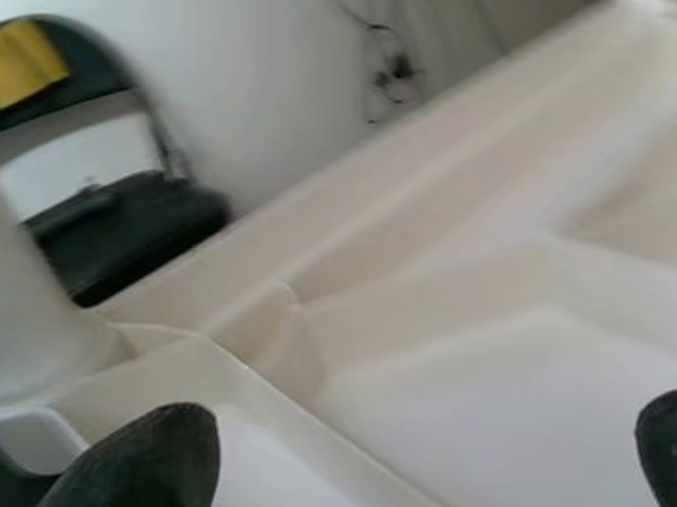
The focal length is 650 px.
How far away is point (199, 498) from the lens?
96 millimetres

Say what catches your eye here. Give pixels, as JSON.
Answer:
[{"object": "underside", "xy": [584, 346]}]

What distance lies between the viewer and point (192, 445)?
3.72 inches

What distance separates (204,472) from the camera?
0.098 m

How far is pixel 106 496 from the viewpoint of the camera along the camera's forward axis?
7.2cm

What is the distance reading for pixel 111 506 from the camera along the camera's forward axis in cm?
7.2
